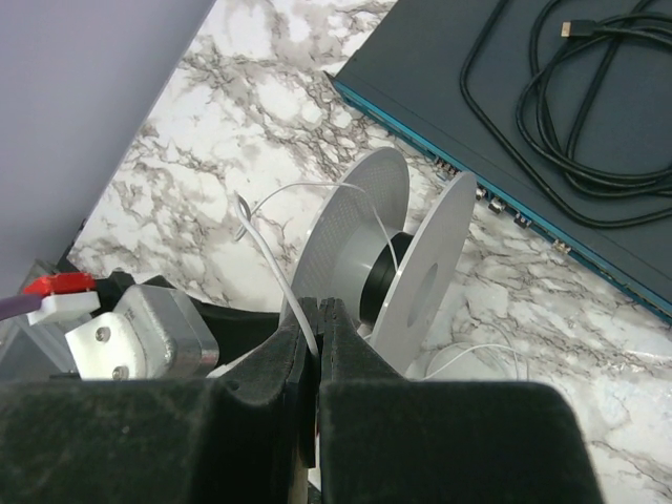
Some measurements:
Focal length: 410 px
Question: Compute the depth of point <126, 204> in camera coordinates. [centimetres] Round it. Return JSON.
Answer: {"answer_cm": 59}

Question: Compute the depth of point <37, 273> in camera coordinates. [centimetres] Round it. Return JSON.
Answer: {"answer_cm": 62}

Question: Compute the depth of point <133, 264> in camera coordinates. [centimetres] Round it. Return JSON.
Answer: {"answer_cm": 56}

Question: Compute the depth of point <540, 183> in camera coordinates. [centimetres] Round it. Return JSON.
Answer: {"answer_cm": 36}

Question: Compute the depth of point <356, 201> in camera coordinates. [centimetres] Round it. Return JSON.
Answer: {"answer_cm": 29}

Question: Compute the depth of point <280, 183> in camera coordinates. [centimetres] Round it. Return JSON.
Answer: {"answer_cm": 51}

